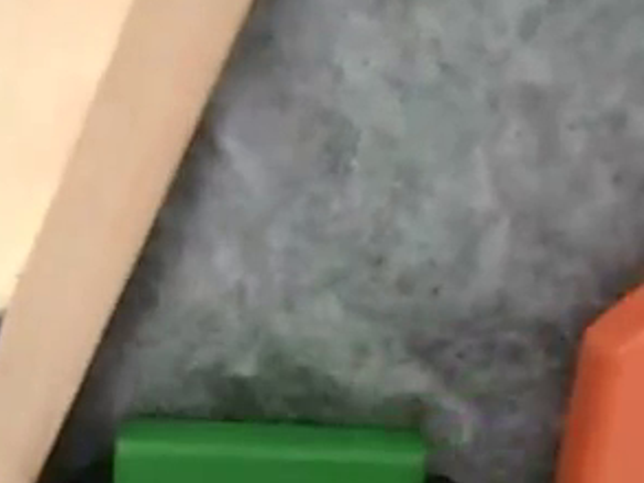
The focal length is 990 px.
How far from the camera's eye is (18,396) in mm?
100

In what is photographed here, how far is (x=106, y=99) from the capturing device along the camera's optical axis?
0.094 metres

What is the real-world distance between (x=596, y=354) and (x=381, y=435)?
24mm

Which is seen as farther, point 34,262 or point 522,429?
point 522,429

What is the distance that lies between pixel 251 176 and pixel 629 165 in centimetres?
4.0

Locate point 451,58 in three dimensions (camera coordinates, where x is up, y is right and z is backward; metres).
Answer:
(0.018, 0.013, -0.105)

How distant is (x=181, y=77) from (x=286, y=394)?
1.54 inches

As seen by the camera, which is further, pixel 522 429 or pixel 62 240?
pixel 522 429

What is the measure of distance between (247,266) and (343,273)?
0.035ft

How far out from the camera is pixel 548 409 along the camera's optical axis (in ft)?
0.385

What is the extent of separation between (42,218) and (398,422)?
47 millimetres

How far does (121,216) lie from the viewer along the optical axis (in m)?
0.097

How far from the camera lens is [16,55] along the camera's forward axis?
9.8cm

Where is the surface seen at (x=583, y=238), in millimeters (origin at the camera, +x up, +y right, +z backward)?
(0, 28, -112)

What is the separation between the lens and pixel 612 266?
0.372 feet

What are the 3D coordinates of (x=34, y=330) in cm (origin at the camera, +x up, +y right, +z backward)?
(-0.9, -2.9, -9.9)

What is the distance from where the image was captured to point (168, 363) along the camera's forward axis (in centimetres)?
11.1

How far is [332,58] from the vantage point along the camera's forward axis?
0.341 ft

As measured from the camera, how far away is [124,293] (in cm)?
10.8
